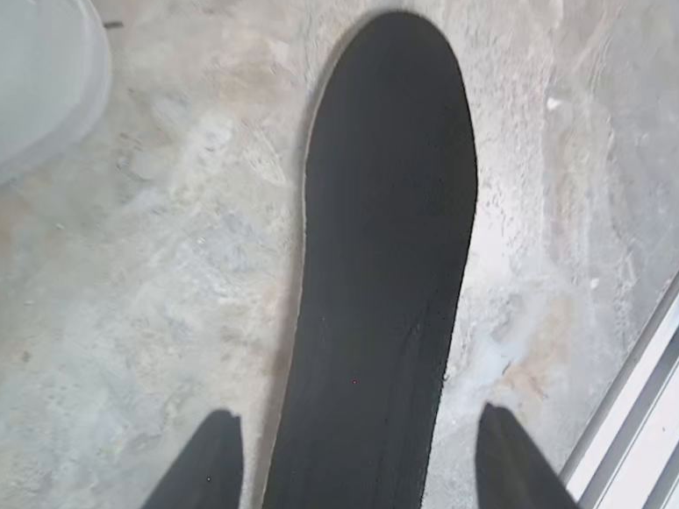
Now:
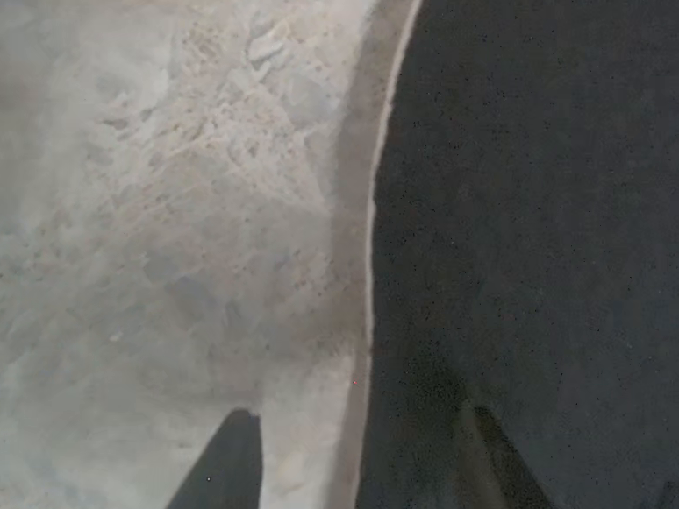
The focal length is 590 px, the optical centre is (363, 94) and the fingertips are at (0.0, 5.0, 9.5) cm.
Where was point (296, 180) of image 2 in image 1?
[275, 173]
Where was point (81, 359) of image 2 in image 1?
[185, 251]
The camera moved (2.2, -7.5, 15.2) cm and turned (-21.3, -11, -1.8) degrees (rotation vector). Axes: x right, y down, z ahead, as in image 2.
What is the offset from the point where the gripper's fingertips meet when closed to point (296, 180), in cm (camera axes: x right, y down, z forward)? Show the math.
In image 1: (275, 173)
Lens distortion: small
Without the rotation = (275, 173) rotated by (21.3, 11, 1.8) degrees = (391, -51)
Disparity in y = -51 − 180 = -231 px
Pixels from centre = -51 − 94 = -145 px
Depth = (focal length × move down − pixels from centre × move ahead) ÷ disparity = (590 × (-7.5) − (-145) × 15.2) ÷ (-231) = (-4425 − (-2204)) ÷ (-231) = -2221 ÷ (-231) = 9.6 cm
Right of the camera = (x − centre x) × depth ÷ focal length = (296 − 363) × 9.6 ÷ 590 = -1.1 cm
Down from the camera = (y − centre y) × depth ÷ focal length = (180 − 94) × 9.6 ÷ 590 = 1.4 cm
From the fingertips = (right, down, depth) − fingertips = (-1.1, 1.4, 9.6) − (0.0, 5.0, 9.5) = (-1.1, -3.6, 0.1) cm
Would the fingertips close on that exact spot? no
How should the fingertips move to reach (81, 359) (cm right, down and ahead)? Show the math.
In image 1: (185, 251)
Lens distortion: small
Without the rotation = (185, 251) rotated by (21.3, 11, 1.8) degrees = (306, 22)
Disparity in y = 22 − 359 = -337 px
Pixels from centre = 22 − 94 = -72 px
Depth = (focal length × move down − pixels from centre × move ahead) ÷ disparity = (590 × (-7.5) − (-72) × 15.2) ÷ (-337) = (-4425 − (-1094.4)) ÷ (-337) = -3330.6 ÷ (-337) = 9.9 cm
Right of the camera ≈ -4.7 cm
Down from the camera ≈ 4.1 cm
From the fingertips = (right, down, depth) − fingertips = (-4.7, 4.1, 9.9) − (0.0, 5.0, 9.5) = (-4.7, -0.9, 0.4) cm
Would the fingertips close on that exact spot? maybe
